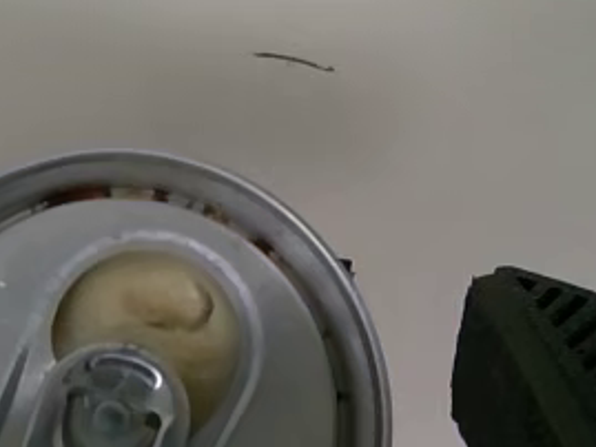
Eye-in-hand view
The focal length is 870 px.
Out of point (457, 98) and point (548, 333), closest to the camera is point (548, 333).
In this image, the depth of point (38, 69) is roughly 24.0cm.
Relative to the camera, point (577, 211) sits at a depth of 25.4cm.
